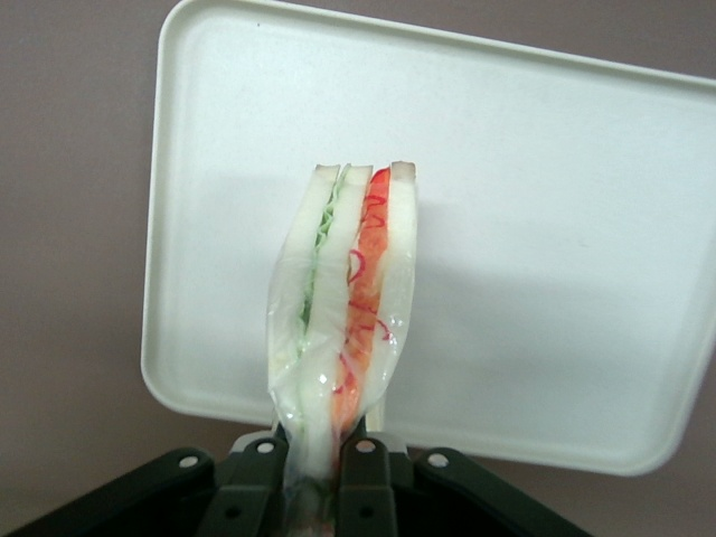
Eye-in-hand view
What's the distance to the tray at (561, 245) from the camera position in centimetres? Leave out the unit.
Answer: 28.8
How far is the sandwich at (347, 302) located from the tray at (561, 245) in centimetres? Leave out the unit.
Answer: 20.5
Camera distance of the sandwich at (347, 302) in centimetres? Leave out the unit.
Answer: 13.9
